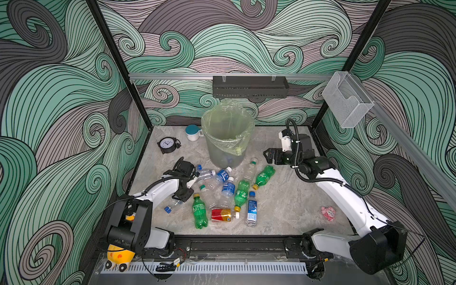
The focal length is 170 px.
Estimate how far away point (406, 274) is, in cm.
64.5
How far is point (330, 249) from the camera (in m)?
0.564
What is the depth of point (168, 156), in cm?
107.8
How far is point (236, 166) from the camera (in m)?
1.014
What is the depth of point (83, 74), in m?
0.688
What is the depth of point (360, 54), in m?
0.858
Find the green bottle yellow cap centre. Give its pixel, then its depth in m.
(241, 194), 0.851 m
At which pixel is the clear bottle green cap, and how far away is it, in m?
(249, 174), 1.004 m
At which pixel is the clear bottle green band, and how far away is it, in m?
(209, 199), 0.892 m
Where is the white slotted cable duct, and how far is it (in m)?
(188, 268), 0.712 m
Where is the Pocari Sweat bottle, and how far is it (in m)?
(228, 189), 0.873 m
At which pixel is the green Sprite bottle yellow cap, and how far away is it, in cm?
(199, 208), 80.8 cm
